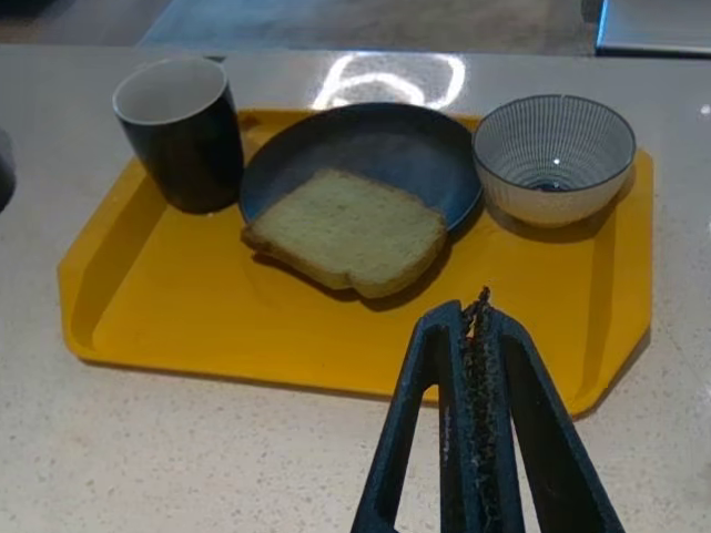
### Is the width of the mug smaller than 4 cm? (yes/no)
no

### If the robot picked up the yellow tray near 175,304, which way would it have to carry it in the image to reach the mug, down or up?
up

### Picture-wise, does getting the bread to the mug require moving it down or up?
up

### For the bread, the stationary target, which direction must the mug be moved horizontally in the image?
right

